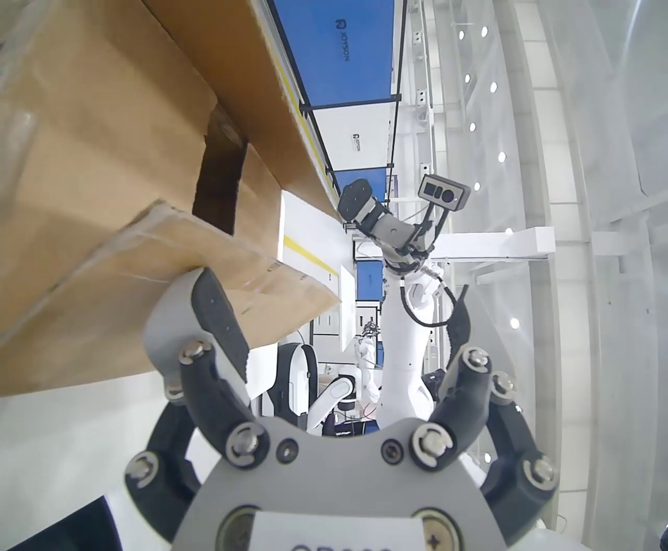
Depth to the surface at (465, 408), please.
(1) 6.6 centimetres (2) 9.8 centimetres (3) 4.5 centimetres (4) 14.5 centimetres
(1)
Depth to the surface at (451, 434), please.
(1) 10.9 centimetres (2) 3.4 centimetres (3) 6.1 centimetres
(3)
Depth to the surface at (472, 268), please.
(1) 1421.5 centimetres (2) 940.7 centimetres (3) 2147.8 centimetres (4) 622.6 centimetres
(4)
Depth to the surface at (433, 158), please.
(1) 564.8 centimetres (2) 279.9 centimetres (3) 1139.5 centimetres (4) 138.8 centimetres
(1)
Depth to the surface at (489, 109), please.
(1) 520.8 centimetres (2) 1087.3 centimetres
(1)
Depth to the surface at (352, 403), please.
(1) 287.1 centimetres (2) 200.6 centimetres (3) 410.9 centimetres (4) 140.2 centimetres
(2)
